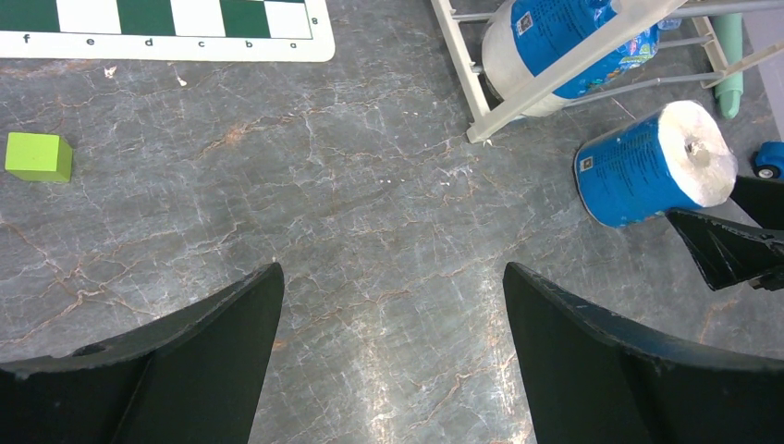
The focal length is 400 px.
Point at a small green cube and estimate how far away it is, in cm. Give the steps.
Location: (39, 153)
Edge pixels: (37, 180), (40, 134)
Size in the image = sqrt((40 - 37)^2 + (180 - 134)^2) = 46 px
Actual size ≈ 3.0 cm
Depth = focal length * actual size / size in the image = 400 * 3.0 / 46 = 26.1 cm
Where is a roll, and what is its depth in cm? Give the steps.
Location: (655, 166)
Edge pixels: (632, 123), (672, 207)
Size in the image = sqrt((672 - 632)^2 + (207 - 123)^2) = 93 px
Actual size ≈ 8.9 cm
Depth = focal length * actual size / size in the image = 400 * 8.9 / 93 = 38.3 cm
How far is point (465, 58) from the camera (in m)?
0.384
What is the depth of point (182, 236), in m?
0.291
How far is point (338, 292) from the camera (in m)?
0.326
